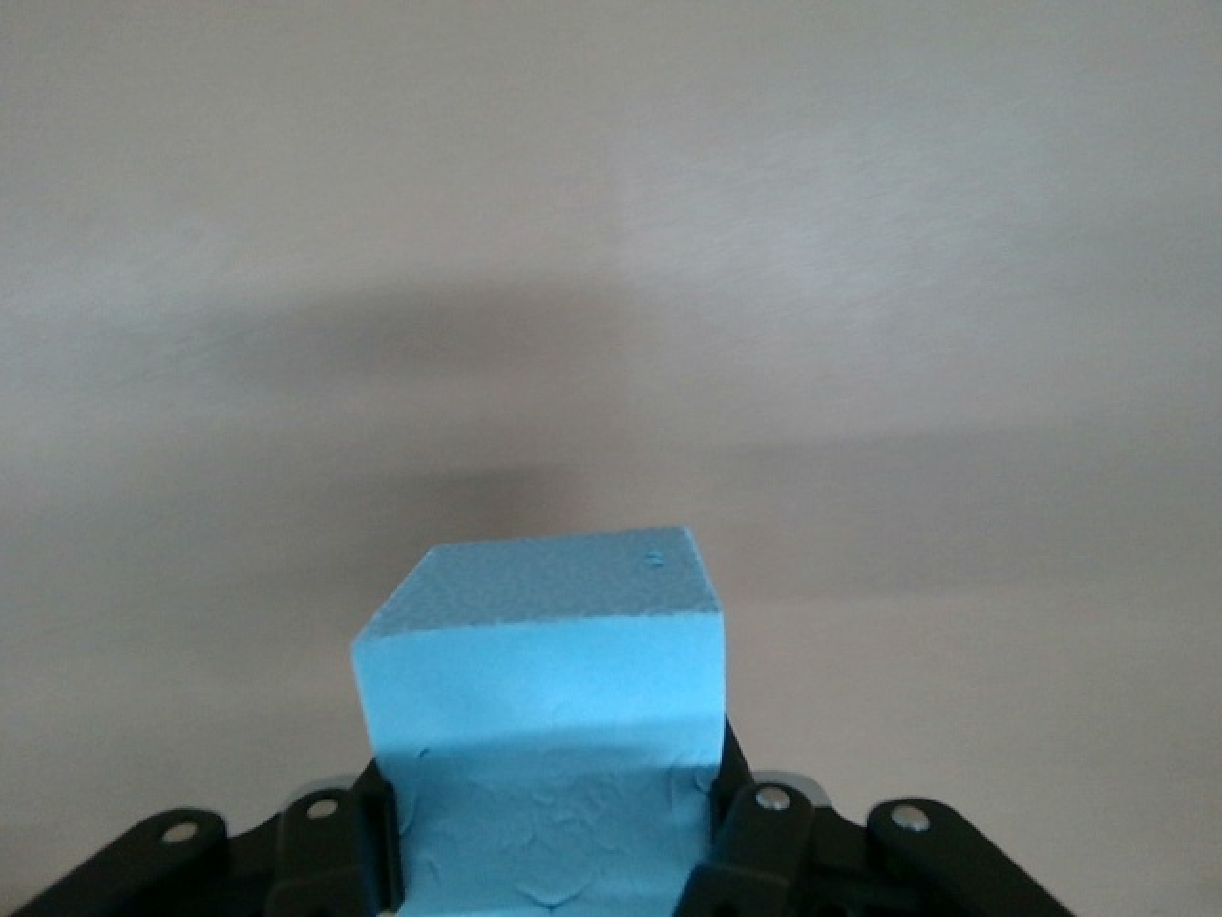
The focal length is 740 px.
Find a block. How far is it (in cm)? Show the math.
Location: (541, 677)
Edge pixels: (367, 723), (722, 723)
Span in pixels = 722 − 367 = 355 px
Actual span ≈ 5.8 cm
Distance from the camera = focal length × actual span / span in pixels = 740 × 5.8 / 355 = 12.1 cm
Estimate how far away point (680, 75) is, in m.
0.249
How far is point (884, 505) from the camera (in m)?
0.282
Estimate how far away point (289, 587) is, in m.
0.294
